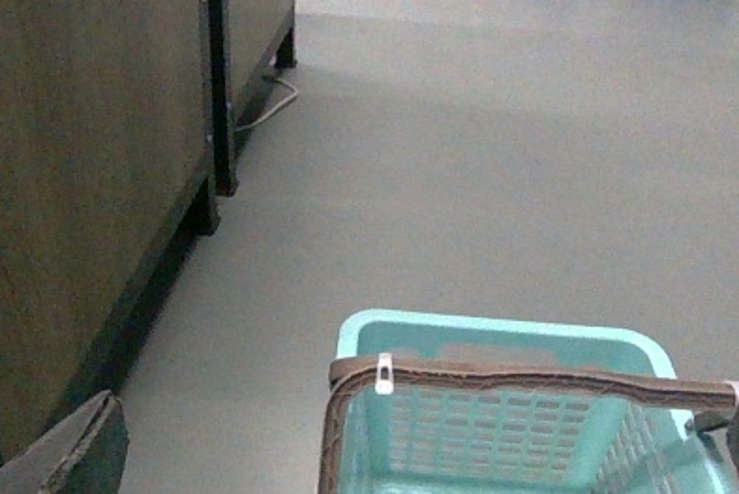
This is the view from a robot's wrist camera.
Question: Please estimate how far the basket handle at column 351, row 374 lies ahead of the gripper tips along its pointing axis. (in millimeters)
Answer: around 289 millimeters

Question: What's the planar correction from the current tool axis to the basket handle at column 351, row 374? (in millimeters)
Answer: 8 millimeters to the left; 219 millimeters down

